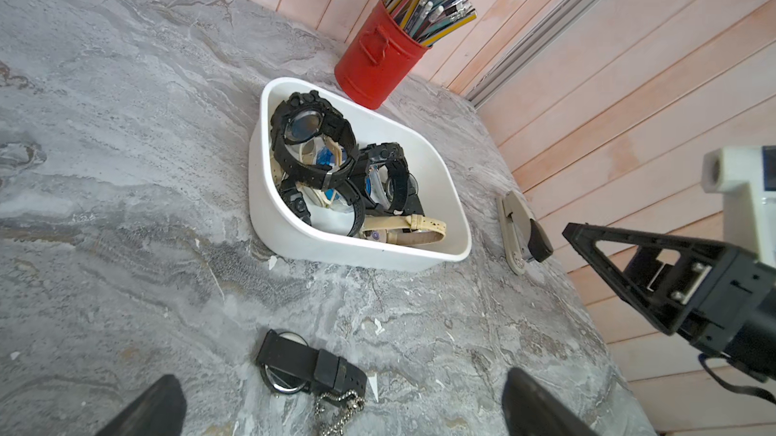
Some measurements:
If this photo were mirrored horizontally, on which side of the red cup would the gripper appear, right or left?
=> right
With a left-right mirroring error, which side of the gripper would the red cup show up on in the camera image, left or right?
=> left
